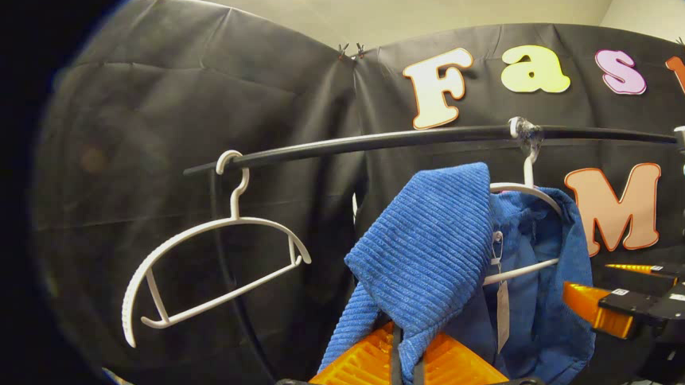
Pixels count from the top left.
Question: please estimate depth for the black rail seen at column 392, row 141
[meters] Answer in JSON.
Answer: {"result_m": 0.266}

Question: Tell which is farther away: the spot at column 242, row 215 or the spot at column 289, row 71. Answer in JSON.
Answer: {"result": "spot at column 289, row 71"}

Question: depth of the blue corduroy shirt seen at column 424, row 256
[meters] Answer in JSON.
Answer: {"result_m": 0.110}

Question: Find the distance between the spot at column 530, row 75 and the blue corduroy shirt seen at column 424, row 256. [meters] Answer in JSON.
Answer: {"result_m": 0.928}

